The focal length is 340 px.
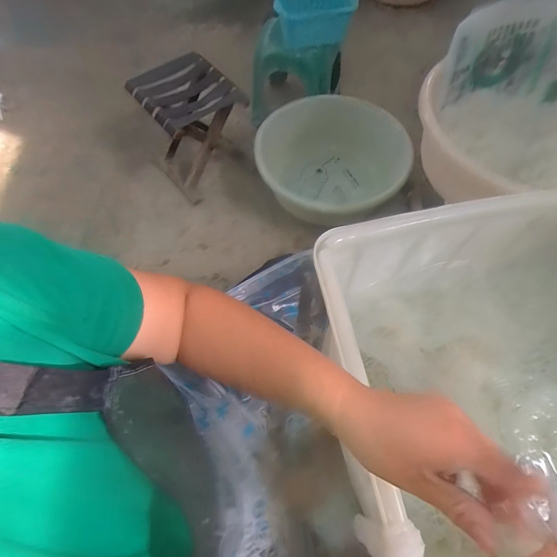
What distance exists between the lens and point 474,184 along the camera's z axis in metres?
0.829

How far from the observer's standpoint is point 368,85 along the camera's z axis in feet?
4.760

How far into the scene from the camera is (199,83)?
1.067 metres

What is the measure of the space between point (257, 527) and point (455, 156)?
86.4 cm

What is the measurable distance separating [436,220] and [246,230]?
0.680m

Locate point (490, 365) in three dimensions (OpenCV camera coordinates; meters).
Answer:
(0.389, 0.160, 0.620)

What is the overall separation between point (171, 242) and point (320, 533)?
94.0 centimetres

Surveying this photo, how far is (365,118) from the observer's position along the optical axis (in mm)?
1282

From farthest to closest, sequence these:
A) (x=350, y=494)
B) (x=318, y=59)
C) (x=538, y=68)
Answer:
1. (x=318, y=59)
2. (x=538, y=68)
3. (x=350, y=494)

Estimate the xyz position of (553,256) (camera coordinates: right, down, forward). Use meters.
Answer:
(0.556, -0.045, 0.685)

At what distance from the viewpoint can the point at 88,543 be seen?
0.182m

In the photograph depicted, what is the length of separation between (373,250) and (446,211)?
0.131 m

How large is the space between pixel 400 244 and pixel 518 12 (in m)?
0.626

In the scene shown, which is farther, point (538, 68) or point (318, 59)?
point (318, 59)

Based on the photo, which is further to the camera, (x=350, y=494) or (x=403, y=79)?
(x=403, y=79)

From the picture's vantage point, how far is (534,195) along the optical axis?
565 mm

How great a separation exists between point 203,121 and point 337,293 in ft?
3.139

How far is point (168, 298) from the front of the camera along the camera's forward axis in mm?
334

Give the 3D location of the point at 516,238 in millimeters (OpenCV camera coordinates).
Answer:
(464, -79, 661)

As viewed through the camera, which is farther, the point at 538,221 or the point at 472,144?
the point at 472,144

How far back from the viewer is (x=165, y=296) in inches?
13.10

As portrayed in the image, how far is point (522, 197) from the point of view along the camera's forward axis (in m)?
0.557

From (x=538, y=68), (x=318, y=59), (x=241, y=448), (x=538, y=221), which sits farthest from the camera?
(x=318, y=59)
